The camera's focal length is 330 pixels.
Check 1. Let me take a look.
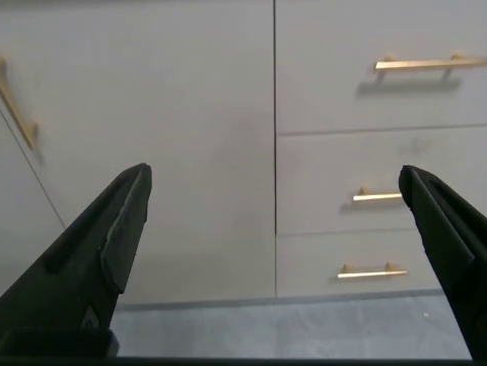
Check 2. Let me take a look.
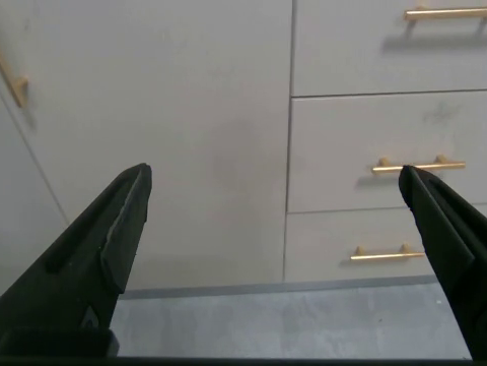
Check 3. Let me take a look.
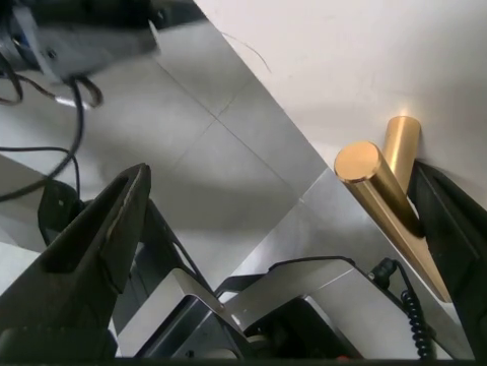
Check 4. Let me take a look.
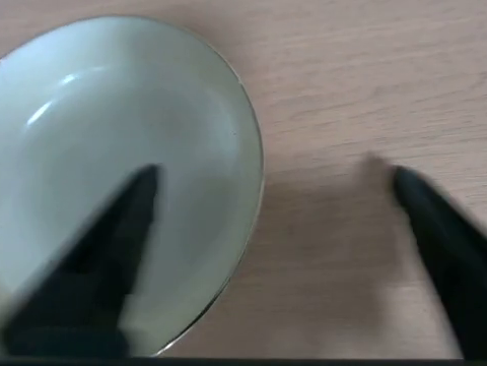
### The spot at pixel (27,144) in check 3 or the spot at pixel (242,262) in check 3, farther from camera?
the spot at pixel (242,262) in check 3

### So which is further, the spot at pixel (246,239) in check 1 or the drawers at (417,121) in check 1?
the spot at pixel (246,239) in check 1

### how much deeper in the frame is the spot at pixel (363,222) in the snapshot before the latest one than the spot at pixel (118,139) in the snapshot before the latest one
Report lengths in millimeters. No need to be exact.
161mm

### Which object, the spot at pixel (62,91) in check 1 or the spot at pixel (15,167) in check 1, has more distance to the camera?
the spot at pixel (15,167) in check 1

